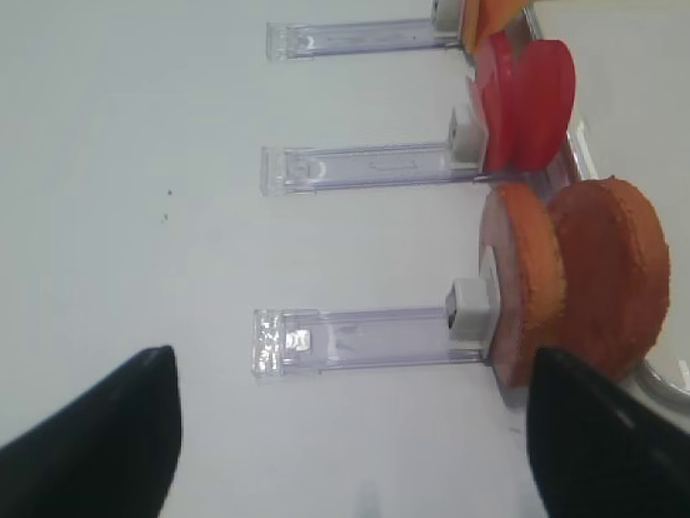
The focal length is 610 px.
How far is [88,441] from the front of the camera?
85 millimetres

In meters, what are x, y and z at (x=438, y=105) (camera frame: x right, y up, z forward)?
(0.068, 0.111, 0.441)

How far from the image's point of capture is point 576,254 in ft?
0.97

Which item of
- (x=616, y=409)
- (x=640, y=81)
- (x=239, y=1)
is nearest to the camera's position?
(x=616, y=409)

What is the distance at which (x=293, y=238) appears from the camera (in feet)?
1.26

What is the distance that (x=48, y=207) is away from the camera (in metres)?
0.41

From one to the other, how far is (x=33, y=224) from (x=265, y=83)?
192 millimetres

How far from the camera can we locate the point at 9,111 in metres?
0.46

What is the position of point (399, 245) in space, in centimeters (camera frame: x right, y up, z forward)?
(3.4, 0.8, 37.7)

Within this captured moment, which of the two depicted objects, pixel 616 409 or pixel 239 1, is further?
pixel 239 1

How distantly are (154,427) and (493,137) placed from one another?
0.30m

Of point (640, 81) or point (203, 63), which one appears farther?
point (203, 63)

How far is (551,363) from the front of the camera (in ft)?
0.35

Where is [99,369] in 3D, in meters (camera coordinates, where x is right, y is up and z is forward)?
(-0.135, -0.061, 0.344)

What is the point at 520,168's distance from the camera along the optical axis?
37.6 centimetres

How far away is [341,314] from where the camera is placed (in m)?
0.35

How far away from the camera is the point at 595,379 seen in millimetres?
102

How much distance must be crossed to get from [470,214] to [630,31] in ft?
0.73

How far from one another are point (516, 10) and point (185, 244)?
272 millimetres

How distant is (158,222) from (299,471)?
0.18 meters

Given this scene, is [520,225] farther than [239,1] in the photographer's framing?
No

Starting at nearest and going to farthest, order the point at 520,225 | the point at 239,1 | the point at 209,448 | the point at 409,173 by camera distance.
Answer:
the point at 520,225, the point at 209,448, the point at 409,173, the point at 239,1

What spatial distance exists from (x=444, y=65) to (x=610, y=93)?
0.398 feet
